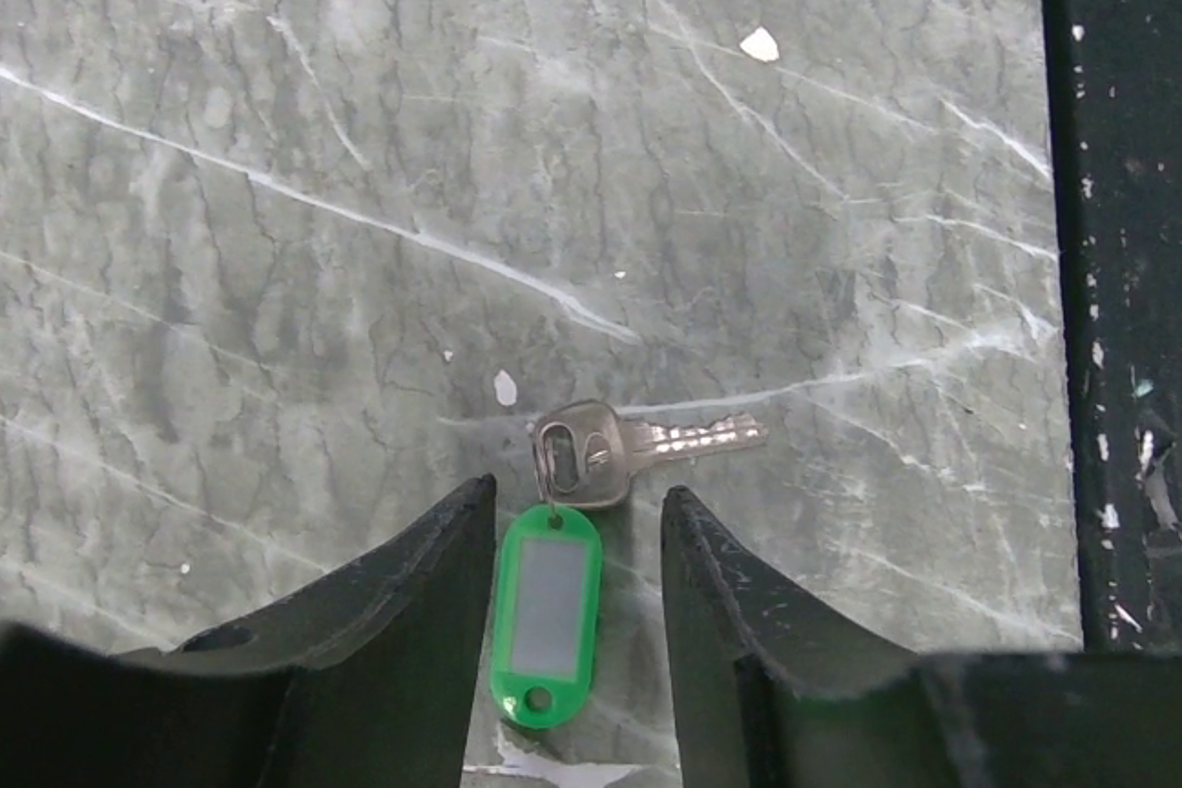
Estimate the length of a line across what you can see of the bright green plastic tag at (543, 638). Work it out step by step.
Actual size: about 4.7 cm
Edge pixels: (536, 726), (554, 510)
Size in pixels = sqrt((554 - 536)^2 + (726 - 510)^2) = 217 px
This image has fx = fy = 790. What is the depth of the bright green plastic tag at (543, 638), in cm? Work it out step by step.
Depth = focal length * actual size / size in pixels = 790 * 4.7 / 217 = 17.1 cm
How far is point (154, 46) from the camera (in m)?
0.191
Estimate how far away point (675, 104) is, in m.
0.193
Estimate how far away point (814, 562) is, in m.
0.180
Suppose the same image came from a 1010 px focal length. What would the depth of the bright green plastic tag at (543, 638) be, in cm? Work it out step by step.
Depth = focal length * actual size / size in pixels = 1010 * 4.7 / 217 = 21.9 cm
